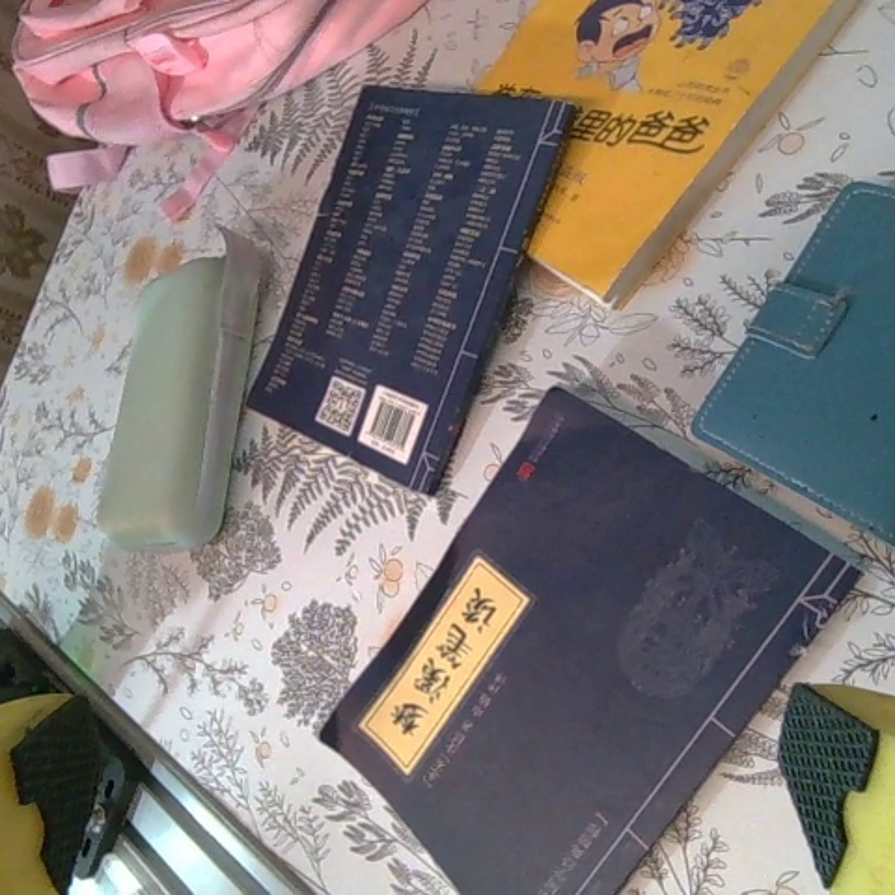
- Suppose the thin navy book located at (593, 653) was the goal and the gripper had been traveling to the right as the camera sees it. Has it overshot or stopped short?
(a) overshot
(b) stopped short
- (b) stopped short
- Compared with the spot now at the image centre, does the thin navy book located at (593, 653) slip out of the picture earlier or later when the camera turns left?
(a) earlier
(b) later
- (a) earlier
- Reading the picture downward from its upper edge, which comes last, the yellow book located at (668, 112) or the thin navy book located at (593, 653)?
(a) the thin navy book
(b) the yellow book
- (a) the thin navy book
